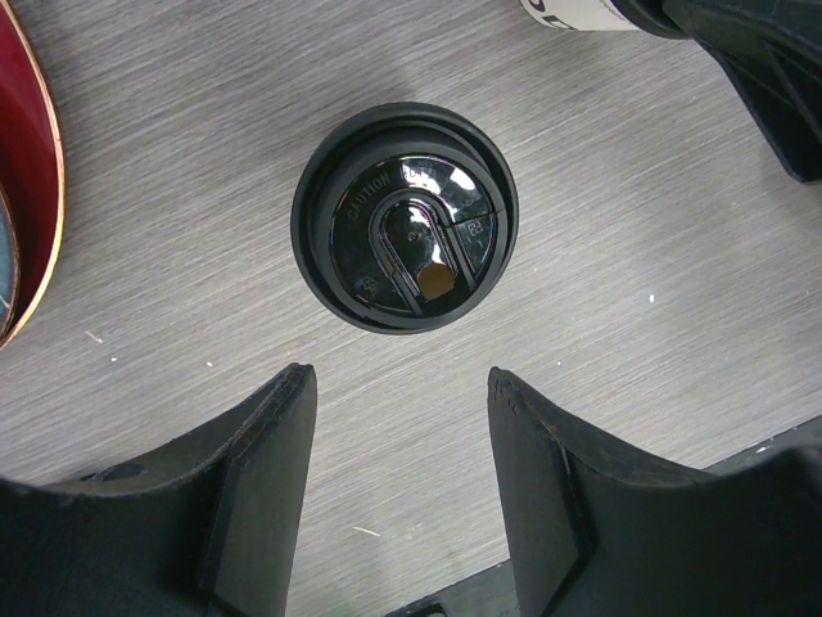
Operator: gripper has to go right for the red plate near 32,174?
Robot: no
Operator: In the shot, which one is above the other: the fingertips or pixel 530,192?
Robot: Pixel 530,192 appears above the fingertips in the shot.
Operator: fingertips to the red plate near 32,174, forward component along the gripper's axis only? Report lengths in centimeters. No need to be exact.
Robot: Counting only the direction the gripper points, the red plate near 32,174 is ahead of the jaw tips by 13 centimeters.
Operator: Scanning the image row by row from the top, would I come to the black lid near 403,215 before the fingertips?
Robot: Yes.
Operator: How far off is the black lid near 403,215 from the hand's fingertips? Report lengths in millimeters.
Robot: The black lid near 403,215 lies roughly 61 millimeters from the fingertips.
